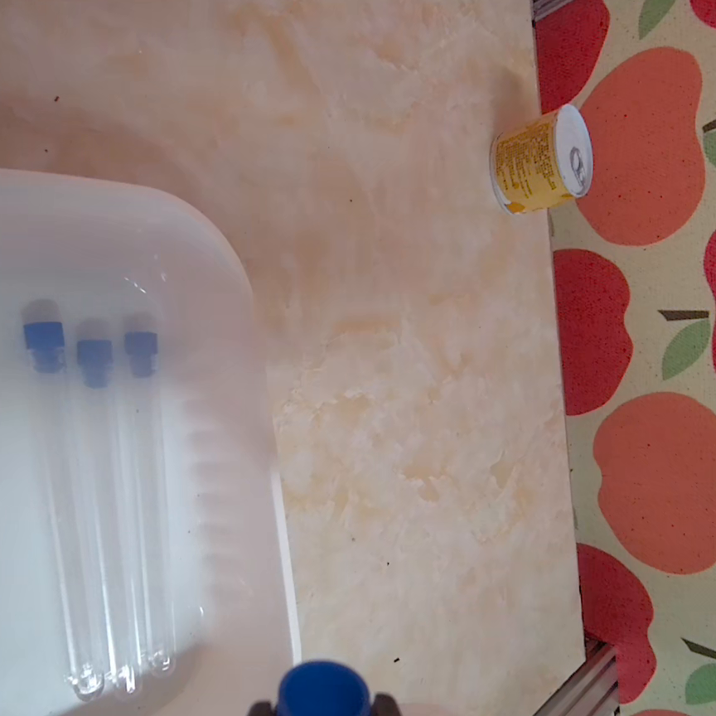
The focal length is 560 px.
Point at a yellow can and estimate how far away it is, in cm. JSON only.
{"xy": [544, 165], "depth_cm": 48.8}
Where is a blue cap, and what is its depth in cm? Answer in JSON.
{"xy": [322, 697], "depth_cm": 8.7}
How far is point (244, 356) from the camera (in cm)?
25.7
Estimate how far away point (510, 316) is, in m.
0.536
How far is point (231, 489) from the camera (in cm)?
27.7
